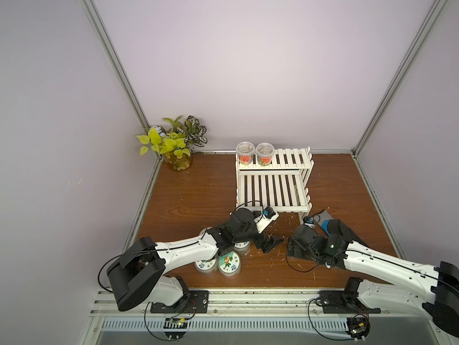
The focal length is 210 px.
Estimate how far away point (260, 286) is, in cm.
78.6
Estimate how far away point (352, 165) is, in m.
1.20
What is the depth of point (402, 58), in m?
0.86
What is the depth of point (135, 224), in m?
1.01
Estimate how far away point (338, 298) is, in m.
0.75
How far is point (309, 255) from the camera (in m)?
0.66
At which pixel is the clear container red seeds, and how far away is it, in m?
(245, 150), 0.768 m
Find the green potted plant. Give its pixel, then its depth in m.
(175, 143), 0.978 m
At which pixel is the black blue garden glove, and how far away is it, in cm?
(335, 227), 92.3 cm
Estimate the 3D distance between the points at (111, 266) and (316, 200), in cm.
86.5
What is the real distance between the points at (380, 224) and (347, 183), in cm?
24.4
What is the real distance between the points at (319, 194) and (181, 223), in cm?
68.7
